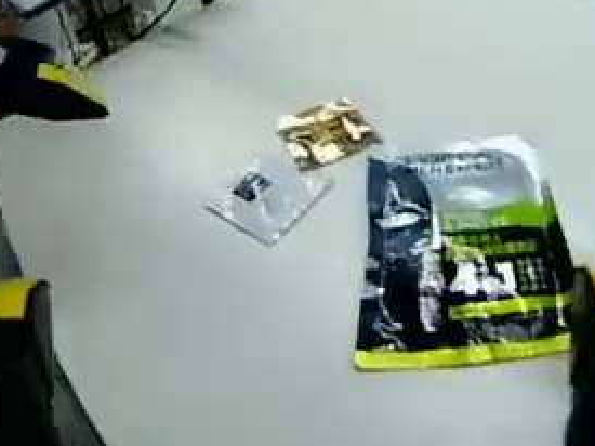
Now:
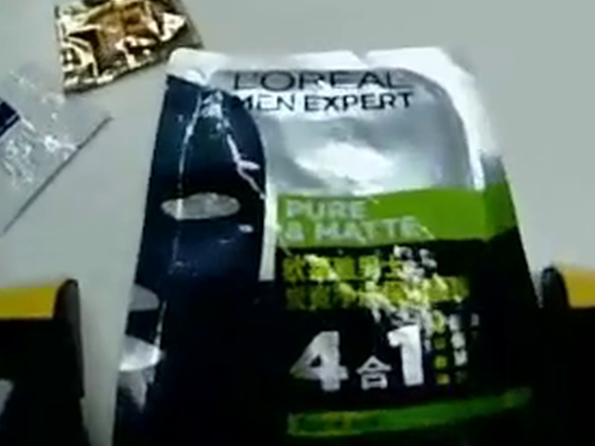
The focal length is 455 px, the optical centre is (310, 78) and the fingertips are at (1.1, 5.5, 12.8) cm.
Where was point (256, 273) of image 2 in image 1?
[430, 246]
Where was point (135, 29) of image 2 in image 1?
[337, 133]
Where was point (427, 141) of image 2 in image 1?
[511, 183]
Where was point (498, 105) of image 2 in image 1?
[554, 160]
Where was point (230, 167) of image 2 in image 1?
[412, 201]
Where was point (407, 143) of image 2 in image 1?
[501, 184]
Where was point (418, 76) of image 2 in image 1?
[505, 152]
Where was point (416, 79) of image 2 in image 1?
[504, 153]
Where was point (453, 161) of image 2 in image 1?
[525, 191]
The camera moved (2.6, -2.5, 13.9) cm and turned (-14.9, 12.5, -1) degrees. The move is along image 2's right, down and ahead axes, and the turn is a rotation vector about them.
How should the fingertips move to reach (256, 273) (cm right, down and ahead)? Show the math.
In image 1: (430, 246)
Lens distortion: significant, but it mostly cancels in the depth
With the camera's turn undone = (430, 246) rotated by (14.9, -12.5, 1) degrees = (322, 118)
Disparity in y = 118 - 273 = -155 px
Pixels from centre = 118 - 78 = 40 px
Depth = (focal length × move down - pixels from centre × move ahead) / disparity = (455 × (-2.5) - 40 × 13.9) / (-155) = (-1137.5 - 556) / (-155) = -1693.5 / (-155) = 10.9 cm
Right of the camera ≈ -1.4 cm
Down from the camera ≈ 5.1 cm
Offset = (right, down, depth) - fingertips = (-1.4, 5.1, 10.9) - (1.1, 5.5, 12.8) = (-2.5, -0.4, -1.9) cm
Between the fingers? maybe
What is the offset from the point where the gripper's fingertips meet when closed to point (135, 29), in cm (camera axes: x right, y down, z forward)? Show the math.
In image 1: (337, 133)
Lens distortion: too large to triangulate
Depth by eye ≈ 19.6 cm
Right of the camera ≈ -8.0 cm
Down from the camera ≈ -2.3 cm
Offset = (right, down, depth) - fingertips = (-8.0, -2.3, 19.6) - (1.1, 5.5, 12.8) = (-9.1, -7.8, 6.8) cm
Between the fingers? no
